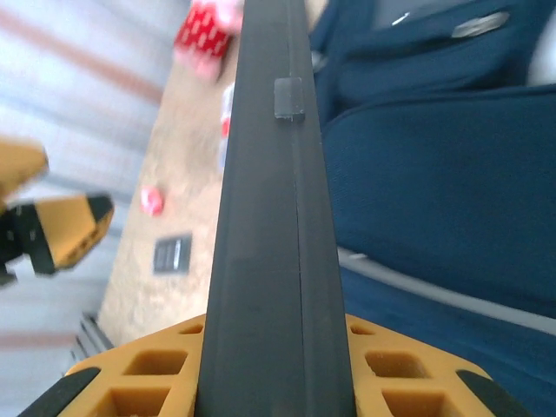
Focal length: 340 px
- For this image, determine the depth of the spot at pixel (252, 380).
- 6.0 cm
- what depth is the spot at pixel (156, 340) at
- 7.4 cm
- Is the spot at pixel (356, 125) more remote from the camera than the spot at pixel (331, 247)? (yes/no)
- yes
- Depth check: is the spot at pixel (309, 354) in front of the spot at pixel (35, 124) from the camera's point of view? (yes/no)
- yes
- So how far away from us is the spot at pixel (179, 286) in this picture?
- 47.1 cm
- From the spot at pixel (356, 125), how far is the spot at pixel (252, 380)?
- 18.8 cm
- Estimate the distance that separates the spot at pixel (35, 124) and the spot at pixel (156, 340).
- 65.5 cm
